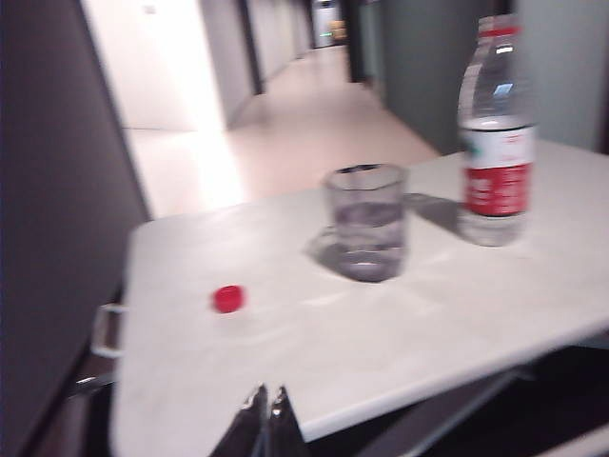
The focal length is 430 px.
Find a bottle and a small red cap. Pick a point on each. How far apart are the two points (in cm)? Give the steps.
Bottle: pixel (496, 99), depth ≈ 42.3 cm
Small red cap: pixel (226, 297), depth ≈ 43.2 cm
Difference in the image plane ≈ 32.9 cm
Depth difference = 43.2 - 42.3 = 0.9 cm
Straight-line distance = √(difference in the image plane² + depth difference²) = √(32.9² + 0.9²) = 32.9 cm
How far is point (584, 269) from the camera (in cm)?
41.8
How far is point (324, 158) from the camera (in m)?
4.049
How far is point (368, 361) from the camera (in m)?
0.341
